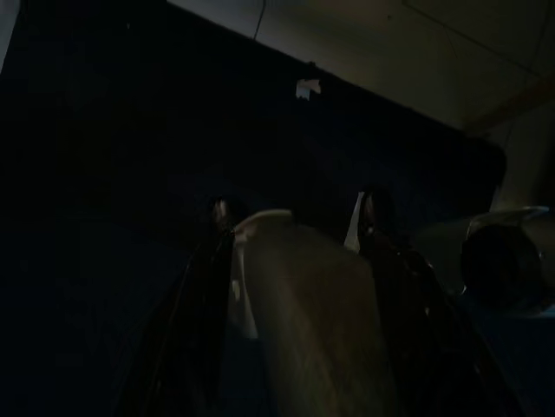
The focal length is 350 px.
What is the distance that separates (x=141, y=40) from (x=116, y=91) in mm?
94

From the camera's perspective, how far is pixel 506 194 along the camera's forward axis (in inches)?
28.90

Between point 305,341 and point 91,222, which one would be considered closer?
point 305,341

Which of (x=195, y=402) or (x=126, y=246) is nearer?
(x=195, y=402)

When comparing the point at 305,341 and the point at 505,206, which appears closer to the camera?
the point at 305,341

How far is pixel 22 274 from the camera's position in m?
0.57

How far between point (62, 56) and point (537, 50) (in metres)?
0.95

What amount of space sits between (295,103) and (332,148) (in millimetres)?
106

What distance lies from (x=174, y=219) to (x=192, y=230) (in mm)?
35

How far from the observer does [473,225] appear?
0.36 m

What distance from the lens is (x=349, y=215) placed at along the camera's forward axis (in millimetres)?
676

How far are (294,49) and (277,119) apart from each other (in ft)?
0.45

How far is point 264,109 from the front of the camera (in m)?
0.62

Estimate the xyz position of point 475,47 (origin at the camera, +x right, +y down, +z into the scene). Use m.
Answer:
(0.415, -0.336, 0.743)

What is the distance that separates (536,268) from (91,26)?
683 mm

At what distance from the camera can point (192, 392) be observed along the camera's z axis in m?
0.07

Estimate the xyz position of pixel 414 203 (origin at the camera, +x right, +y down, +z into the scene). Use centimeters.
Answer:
(26.9, -0.6, 70.1)

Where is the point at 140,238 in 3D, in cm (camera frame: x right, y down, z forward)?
(-23.6, 5.3, 59.9)

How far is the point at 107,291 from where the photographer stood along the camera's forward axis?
59.3 centimetres

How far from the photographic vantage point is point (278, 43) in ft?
2.12

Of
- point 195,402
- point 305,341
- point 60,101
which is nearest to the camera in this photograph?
point 195,402

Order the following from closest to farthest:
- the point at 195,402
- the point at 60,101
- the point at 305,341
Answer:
the point at 195,402, the point at 305,341, the point at 60,101

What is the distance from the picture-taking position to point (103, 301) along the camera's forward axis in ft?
1.94
